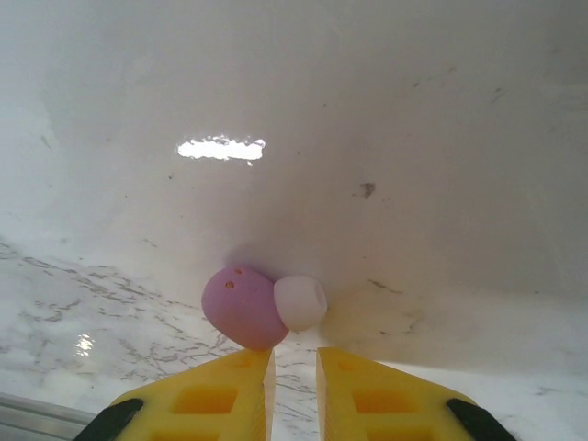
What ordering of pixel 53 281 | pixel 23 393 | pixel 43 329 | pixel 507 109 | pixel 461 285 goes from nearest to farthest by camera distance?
pixel 507 109 < pixel 461 285 < pixel 53 281 < pixel 43 329 < pixel 23 393

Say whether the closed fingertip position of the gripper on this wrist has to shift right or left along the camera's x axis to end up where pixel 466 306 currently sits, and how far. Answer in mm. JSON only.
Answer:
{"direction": "right", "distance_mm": 36}

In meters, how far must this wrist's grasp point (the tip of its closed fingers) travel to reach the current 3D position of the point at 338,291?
0.024

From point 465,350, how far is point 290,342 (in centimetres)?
4.4

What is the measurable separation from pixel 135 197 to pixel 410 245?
2.35 inches

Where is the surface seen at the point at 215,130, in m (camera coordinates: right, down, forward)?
(-0.014, -0.017, 0.066)

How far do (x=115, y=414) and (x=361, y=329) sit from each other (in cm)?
5.5

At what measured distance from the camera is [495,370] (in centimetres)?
8.7

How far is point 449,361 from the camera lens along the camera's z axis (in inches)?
3.49

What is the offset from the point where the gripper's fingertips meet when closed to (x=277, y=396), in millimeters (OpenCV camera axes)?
(-6, 22, 26)

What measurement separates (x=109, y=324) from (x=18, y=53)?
0.269 feet

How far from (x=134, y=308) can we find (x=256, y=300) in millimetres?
48

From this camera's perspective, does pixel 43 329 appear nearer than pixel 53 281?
No

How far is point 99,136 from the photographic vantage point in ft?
0.239

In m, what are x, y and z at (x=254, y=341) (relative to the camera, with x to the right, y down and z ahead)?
(-0.009, 0.027, 0.083)

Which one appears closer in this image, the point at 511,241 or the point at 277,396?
the point at 511,241

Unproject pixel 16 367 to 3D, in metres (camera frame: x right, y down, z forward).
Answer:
(-0.121, 0.062, 0.156)

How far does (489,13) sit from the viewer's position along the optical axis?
47 mm

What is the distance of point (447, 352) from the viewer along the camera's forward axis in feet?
0.285

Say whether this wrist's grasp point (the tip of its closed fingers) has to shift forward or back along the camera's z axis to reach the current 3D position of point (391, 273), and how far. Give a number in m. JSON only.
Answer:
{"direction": "back", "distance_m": 0.017}

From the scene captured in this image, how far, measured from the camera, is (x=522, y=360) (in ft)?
0.271

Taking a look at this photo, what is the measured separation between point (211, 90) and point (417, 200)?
0.041 m

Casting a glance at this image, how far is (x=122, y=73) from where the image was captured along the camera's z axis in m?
0.064

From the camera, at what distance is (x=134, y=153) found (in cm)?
7.3

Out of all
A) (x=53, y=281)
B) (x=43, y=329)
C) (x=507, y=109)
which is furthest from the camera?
(x=43, y=329)

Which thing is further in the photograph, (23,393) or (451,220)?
(23,393)

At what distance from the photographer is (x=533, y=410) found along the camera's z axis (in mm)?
93
